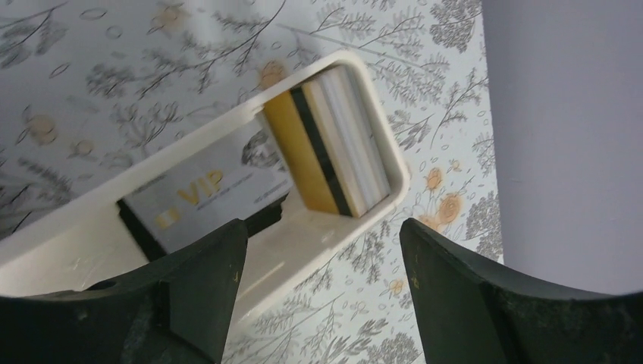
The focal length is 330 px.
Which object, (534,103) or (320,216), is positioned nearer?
(320,216)

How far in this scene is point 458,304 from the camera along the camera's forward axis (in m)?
0.09

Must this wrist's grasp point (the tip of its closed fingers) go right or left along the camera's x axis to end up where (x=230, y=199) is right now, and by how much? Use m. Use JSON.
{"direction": "left", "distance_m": 0.057}

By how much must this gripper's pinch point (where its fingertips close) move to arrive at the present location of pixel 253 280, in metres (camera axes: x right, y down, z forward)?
(-0.040, 0.036, 0.038)

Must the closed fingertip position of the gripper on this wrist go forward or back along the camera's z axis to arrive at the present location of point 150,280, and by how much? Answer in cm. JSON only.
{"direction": "back", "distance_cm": 7.0}

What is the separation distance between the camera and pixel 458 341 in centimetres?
8.7

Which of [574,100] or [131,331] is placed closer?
[131,331]

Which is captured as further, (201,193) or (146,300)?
(201,193)

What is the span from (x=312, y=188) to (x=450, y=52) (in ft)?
0.59

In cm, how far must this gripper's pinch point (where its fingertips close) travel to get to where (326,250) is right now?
4.1

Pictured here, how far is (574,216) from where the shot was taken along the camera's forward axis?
311 millimetres

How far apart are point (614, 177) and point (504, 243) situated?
0.13 metres

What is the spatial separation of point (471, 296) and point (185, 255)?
8.0 centimetres

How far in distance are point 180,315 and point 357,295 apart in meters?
0.22

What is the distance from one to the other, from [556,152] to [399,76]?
0.566 feet

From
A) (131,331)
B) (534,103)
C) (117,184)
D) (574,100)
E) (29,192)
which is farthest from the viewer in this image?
(534,103)

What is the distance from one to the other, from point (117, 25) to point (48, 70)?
40 millimetres

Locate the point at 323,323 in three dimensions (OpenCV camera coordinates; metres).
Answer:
(-0.001, 0.114, 0.272)

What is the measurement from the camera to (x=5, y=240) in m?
0.12

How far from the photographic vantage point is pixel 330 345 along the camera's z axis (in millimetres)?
280

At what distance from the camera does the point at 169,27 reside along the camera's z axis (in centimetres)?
18.4

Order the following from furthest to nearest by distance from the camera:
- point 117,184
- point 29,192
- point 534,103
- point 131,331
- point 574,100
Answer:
point 534,103 > point 574,100 > point 29,192 > point 117,184 > point 131,331

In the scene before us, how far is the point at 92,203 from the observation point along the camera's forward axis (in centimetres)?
13.3

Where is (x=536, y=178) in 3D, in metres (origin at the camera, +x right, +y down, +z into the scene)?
(0.216, -0.007, 0.331)

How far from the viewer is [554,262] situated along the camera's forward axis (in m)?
0.34

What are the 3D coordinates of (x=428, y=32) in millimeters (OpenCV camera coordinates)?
(86, -127, 270)

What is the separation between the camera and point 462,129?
1.014ft
